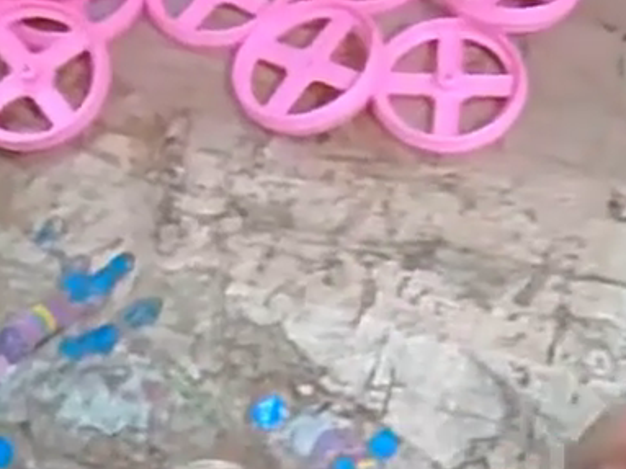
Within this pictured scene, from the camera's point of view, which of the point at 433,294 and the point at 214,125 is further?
the point at 214,125

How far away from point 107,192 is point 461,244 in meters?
0.150

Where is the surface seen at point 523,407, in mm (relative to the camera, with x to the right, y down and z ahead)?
(77, 64, 383)

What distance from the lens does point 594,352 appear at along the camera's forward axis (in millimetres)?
390

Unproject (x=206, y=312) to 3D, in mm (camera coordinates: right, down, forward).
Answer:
(-40, 31, 425)

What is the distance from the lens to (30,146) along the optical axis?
0.483 meters

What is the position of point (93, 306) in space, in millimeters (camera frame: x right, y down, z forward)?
(-83, 28, 434)

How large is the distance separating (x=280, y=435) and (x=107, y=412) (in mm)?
65

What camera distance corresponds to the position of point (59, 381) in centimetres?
41.9

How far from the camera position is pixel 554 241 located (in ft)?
1.366

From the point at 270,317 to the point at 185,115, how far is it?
0.361 feet

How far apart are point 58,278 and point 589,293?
21.0 centimetres

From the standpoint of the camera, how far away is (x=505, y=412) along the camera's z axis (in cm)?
38.3

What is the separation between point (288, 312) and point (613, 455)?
15.6cm

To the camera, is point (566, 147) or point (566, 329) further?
point (566, 147)

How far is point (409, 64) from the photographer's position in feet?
1.568

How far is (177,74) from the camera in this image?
1.626 ft

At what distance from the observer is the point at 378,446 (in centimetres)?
38.5

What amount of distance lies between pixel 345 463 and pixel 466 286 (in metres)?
0.084

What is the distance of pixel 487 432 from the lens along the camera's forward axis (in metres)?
0.381
